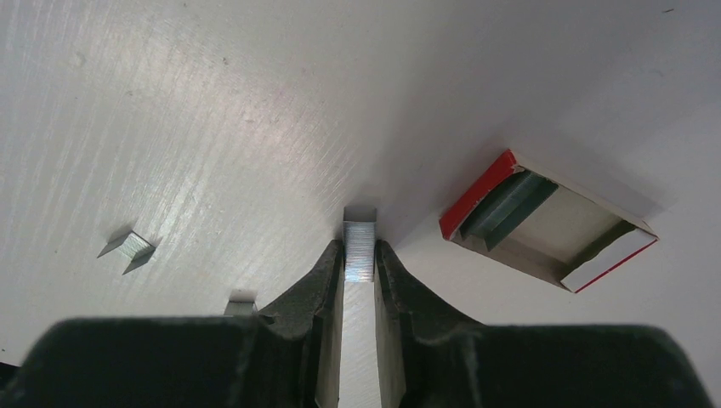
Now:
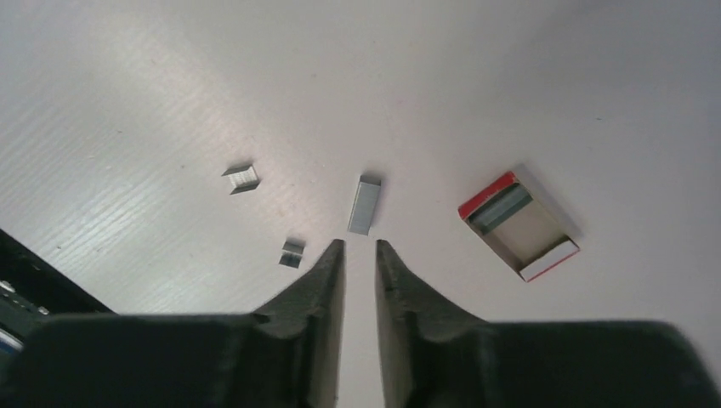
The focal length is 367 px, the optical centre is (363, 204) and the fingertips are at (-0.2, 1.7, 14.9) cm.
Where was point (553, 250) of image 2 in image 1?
[612, 244]
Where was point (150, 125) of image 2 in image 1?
out of view
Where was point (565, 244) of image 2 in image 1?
[631, 234]
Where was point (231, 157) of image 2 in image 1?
[102, 230]
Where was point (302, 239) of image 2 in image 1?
[246, 294]
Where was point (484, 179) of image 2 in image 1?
[466, 174]
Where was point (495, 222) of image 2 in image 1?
[506, 224]
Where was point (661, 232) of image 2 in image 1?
out of view
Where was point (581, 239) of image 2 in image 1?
[659, 215]
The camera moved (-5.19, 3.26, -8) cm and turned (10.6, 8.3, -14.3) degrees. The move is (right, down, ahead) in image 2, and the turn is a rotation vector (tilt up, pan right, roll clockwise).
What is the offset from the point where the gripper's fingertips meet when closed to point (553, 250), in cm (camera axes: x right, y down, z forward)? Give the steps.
In image 1: (612, 244)
Lens distortion: small
Without the rotation = (612, 244) rotated by (-10.6, -8.3, 14.3) degrees = (527, 361)
Parallax in y = 361 − 250 = 111 px
Pixels from centre = 361 − 204 = 157 px
Depth = (focal length × move down − pixels from centre × move ahead) ÷ parallax = (367 × 3.26 − 157 × (-8)) ÷ 111 = (1196.42 − (-1256)) ÷ 111 = 2452.42 ÷ 111 = 22.1 cm
Right of the camera = (x − centre x) × depth ÷ focal length = (553 − 363) × 22.1 ÷ 367 = 11.4 cm
Down from the camera = (y − centre y) × depth ÷ focal length = (250 − 204) × 22.1 ÷ 367 = 2.8 cm
From the fingertips = (right, down, depth) − fingertips = (11.4, 2.8, 22.1) − (-0.2, 1.7, 14.9) = (11.6, 1.1, 7.2) cm
Between the fingers? no
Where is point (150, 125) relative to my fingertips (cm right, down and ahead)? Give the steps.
In image 1: out of view, so can't triangulate
Estimated depth ≈ 20.0 cm
Right of the camera = (x − centre x) × depth ÷ focal length = (150 − 363) × 20.0 ÷ 367 = -11.6 cm
Down from the camera = (y − centre y) × depth ÷ focal length = (125 − 204) × 20.0 ÷ 367 = -4.3 cm
From the fingertips = (right, down, depth) − fingertips = (-11.6, -4.3, 20.0) − (-0.2, 1.7, 14.9) = (-11.4, -6.0, 5.1) cm
Between the fingers? no
